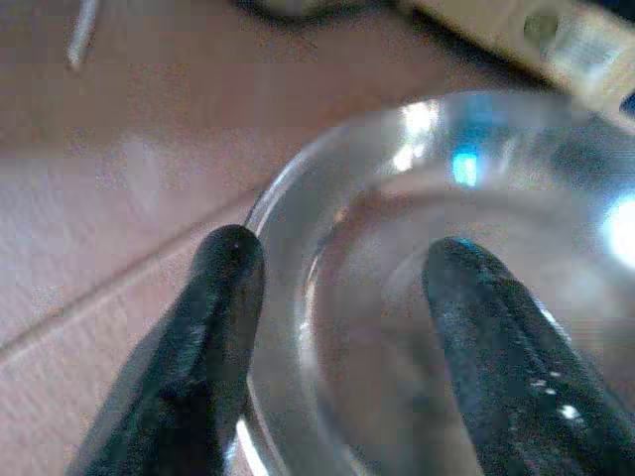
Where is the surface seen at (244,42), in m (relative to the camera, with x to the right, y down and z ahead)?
(-0.042, -0.111, 0.224)

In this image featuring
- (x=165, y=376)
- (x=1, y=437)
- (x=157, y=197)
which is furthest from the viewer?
(x=157, y=197)

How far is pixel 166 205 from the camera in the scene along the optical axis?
5.78 inches

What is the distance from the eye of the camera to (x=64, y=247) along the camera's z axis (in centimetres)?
12.7

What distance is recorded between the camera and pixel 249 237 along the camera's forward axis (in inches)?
3.73

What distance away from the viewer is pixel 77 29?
18.9 centimetres

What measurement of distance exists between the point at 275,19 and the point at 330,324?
0.201 metres

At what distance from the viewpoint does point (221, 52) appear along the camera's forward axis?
0.699 ft

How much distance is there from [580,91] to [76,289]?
30.0 cm

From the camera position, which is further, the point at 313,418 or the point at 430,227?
the point at 430,227

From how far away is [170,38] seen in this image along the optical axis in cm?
20.7

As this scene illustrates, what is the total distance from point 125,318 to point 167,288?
0.015 metres

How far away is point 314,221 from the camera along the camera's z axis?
14.4cm

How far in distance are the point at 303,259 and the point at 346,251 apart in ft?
0.056

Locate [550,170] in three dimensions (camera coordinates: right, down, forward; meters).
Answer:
(0.100, -0.029, 0.170)

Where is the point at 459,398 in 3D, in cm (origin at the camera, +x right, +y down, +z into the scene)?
(2.7, 3.0, 7.5)

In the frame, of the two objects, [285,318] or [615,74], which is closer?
[285,318]

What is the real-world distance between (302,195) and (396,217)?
0.126 ft

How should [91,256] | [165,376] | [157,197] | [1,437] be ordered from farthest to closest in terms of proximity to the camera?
[157,197], [91,256], [1,437], [165,376]

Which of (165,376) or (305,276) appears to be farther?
(305,276)

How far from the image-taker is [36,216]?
0.130 meters

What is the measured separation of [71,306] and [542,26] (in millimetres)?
291

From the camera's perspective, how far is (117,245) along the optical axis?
13.3 centimetres
